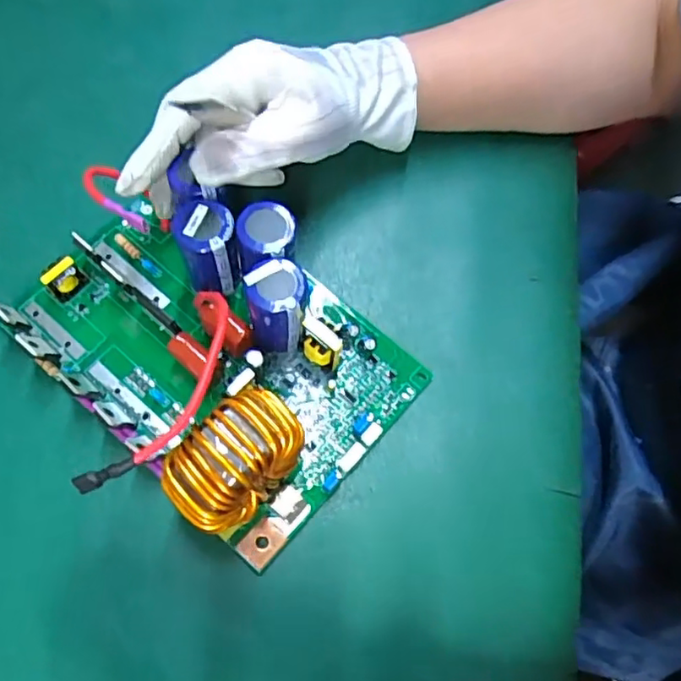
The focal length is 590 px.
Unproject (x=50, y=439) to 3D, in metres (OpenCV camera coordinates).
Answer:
(-0.152, 0.052, 0.301)

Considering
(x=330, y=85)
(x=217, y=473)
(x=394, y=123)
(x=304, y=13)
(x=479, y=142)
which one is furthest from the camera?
(x=304, y=13)

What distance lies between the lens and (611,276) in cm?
42.1

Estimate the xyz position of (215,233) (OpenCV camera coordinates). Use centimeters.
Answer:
(-6.1, -5.1, 28.9)

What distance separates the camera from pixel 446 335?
34.0cm

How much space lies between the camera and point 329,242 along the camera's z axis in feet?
1.168

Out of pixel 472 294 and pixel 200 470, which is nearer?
pixel 200 470

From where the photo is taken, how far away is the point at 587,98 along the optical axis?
0.383 meters

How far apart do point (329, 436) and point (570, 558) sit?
13.5 centimetres

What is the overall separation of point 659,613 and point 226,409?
33.5 centimetres

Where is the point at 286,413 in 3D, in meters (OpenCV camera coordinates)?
(-0.025, 0.034, 0.270)

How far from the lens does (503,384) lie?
326 millimetres

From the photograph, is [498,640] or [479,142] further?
[479,142]

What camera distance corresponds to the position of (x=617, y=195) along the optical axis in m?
0.501

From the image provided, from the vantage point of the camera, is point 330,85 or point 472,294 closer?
point 330,85

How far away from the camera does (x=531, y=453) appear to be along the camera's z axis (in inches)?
12.38

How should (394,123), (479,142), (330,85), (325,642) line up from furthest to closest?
(479,142) > (394,123) > (330,85) > (325,642)

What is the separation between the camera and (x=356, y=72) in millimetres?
329

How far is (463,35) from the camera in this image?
35.8cm

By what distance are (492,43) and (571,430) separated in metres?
0.223

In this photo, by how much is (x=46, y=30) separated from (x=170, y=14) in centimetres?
8.5

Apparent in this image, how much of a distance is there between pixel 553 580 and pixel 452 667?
66 mm

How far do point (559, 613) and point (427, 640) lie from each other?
0.066 metres
